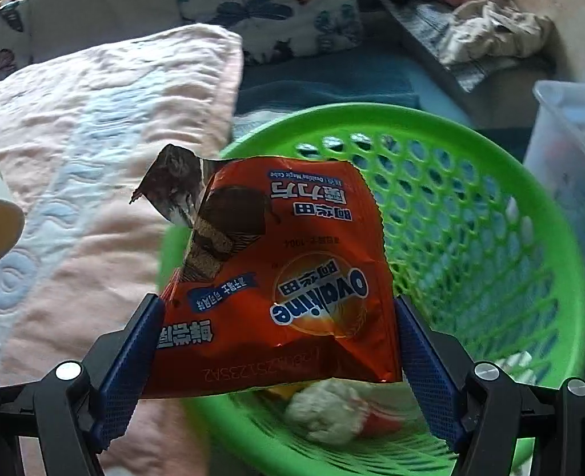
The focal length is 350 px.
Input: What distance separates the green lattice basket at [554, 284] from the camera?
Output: The distance between the lens and the green lattice basket at [554, 284] is 0.195 metres.
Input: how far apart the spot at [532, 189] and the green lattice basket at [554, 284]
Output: From the spot at [532, 189] to the green lattice basket at [554, 284] it is 0.073 metres.
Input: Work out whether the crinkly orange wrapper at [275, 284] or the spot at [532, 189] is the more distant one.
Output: Of the two, the crinkly orange wrapper at [275, 284] and the spot at [532, 189], the farther is the spot at [532, 189].
